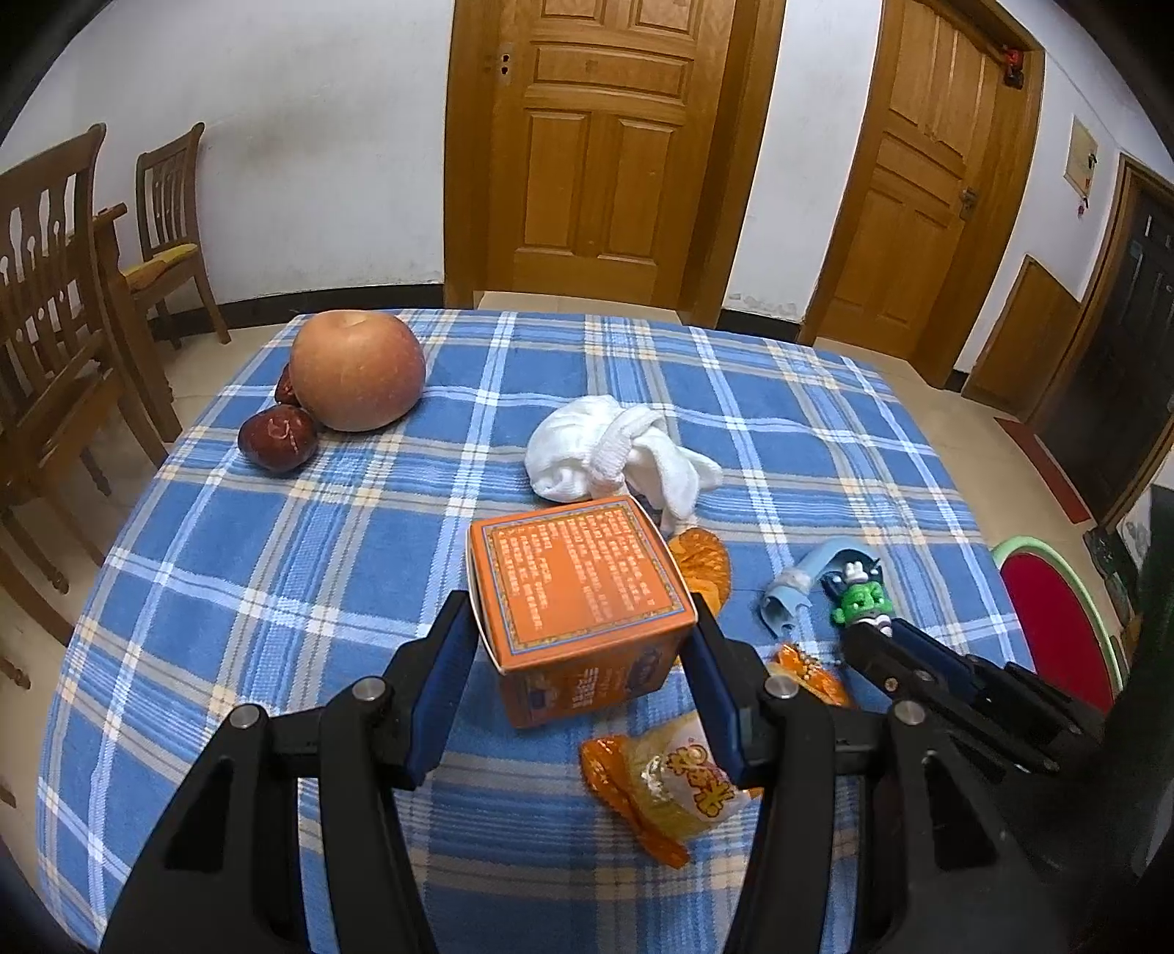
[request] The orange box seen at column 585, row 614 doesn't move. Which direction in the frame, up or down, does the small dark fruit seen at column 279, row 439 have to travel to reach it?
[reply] down
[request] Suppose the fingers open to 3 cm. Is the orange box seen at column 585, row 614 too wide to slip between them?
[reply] Yes
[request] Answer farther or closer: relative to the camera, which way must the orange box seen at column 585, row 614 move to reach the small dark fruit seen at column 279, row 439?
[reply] farther
